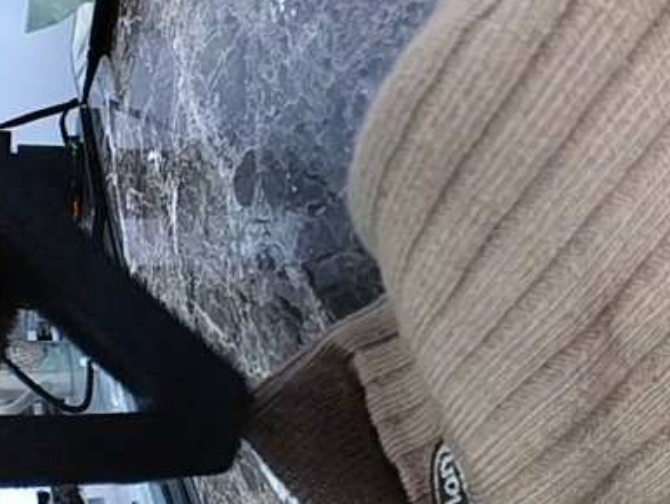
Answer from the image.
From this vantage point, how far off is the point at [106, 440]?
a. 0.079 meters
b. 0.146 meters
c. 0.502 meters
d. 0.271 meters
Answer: a.
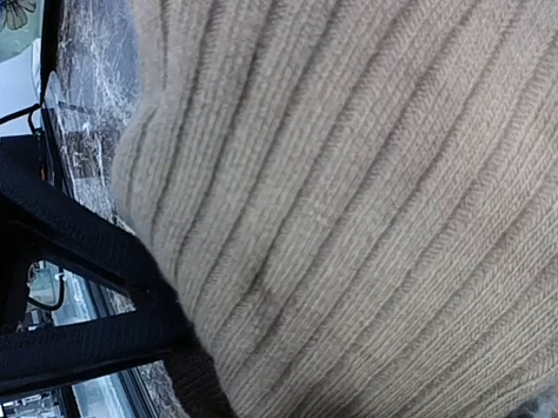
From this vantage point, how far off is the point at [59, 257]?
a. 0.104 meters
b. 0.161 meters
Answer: a.
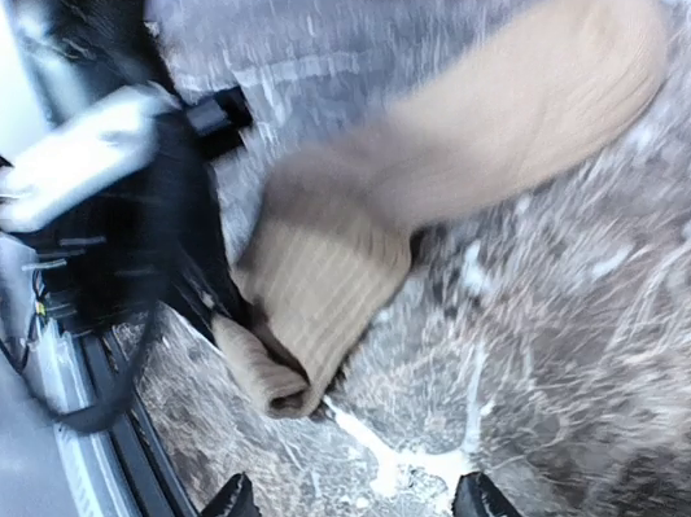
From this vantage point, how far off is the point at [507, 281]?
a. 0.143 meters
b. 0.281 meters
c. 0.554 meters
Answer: a.
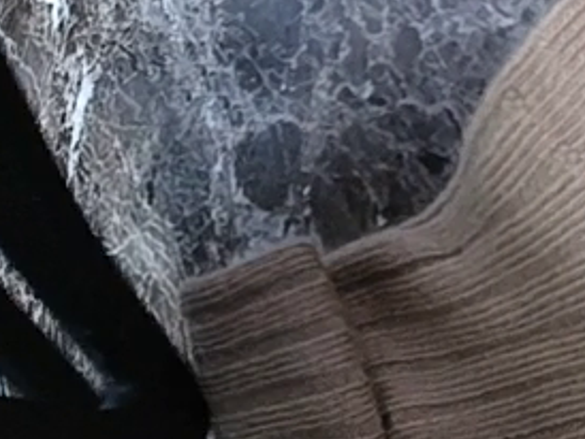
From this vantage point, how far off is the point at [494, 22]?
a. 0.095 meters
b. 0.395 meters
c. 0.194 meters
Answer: a.
